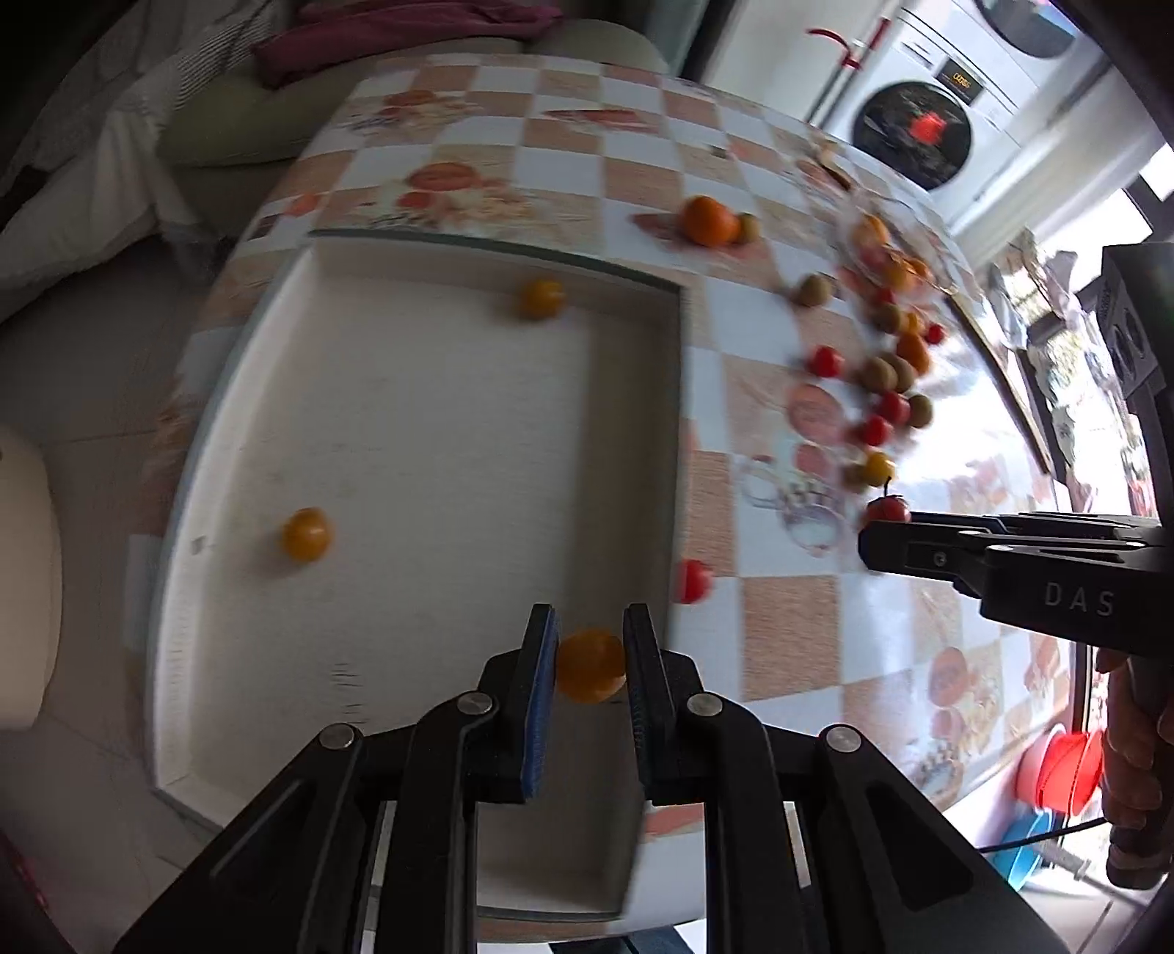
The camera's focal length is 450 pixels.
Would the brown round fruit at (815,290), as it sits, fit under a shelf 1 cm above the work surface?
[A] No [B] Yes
[A] No

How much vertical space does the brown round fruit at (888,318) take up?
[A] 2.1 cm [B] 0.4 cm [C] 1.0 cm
[A] 2.1 cm

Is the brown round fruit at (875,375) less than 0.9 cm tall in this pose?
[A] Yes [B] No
[B] No

